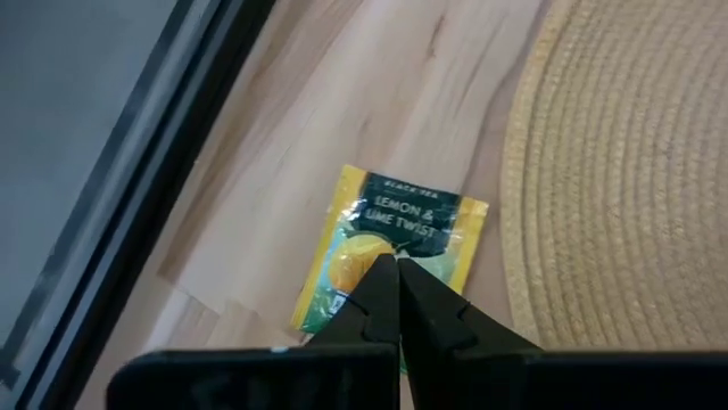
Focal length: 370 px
### Estimate how far from the lens the yellow sachet near [391, 242] is. Answer in a sentence.
From where the picture was taken, the yellow sachet near [391, 242] is about 15.6 cm away.

### How far is the spot at [190, 270] from where the picture was taken? Answer in a sentence.
The spot at [190, 270] lies at roughly 18.3 cm from the camera.

### what's the real distance the spot at [460, 326] to the spot at [555, 50]
Answer in a sentence.
The real-world distance between the spot at [460, 326] and the spot at [555, 50] is approximately 14.0 cm.

### What's the length of the vector from the spot at [190, 270] to the yellow sachet near [391, 242]? Answer in a sentence.
The direct distance between the spot at [190, 270] and the yellow sachet near [391, 242] works out to 10.3 cm.

### Can you estimate how far the spot at [215, 253] is from the spot at [5, 194]? Answer in a sentence.
The spot at [5, 194] and the spot at [215, 253] sit about 16.9 cm from each other.

